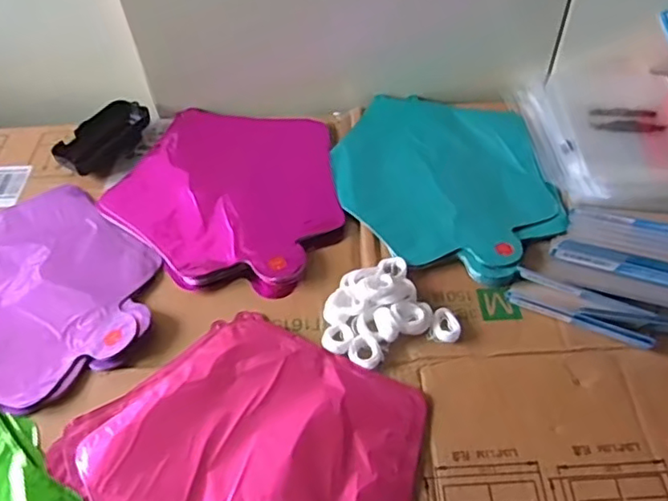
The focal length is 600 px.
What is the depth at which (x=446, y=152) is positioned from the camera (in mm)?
644

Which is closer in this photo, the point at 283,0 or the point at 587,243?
the point at 587,243

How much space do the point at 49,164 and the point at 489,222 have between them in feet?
1.568

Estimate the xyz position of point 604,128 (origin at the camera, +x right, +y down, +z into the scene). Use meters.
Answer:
(0.281, -0.126, 0.624)

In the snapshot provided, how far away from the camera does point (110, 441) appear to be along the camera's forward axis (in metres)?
0.451

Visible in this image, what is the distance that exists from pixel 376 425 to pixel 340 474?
0.044 meters

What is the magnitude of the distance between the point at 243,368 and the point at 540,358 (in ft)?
0.788

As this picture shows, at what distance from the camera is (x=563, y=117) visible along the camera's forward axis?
65.7 cm

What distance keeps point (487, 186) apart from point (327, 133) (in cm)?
18.6

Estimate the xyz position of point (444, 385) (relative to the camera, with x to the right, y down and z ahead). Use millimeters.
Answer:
(87, 107, 475)

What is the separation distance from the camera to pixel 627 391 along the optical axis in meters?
0.472

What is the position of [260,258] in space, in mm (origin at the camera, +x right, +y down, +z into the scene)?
(-67, 8, 545)

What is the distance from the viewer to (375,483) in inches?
16.62

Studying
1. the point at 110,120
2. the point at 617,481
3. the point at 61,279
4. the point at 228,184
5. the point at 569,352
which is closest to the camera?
the point at 617,481

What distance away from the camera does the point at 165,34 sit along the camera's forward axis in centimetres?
65.0

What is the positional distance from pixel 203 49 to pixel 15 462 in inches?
17.81

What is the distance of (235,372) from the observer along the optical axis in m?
0.480

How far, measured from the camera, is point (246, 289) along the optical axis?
21.33 inches

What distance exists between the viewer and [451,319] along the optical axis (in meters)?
0.504

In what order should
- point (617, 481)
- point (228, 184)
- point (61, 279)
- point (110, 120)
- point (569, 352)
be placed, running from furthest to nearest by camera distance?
1. point (110, 120)
2. point (228, 184)
3. point (61, 279)
4. point (569, 352)
5. point (617, 481)

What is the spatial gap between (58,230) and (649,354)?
0.548 meters

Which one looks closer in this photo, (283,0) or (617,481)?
(617,481)

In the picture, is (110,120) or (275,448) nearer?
(275,448)
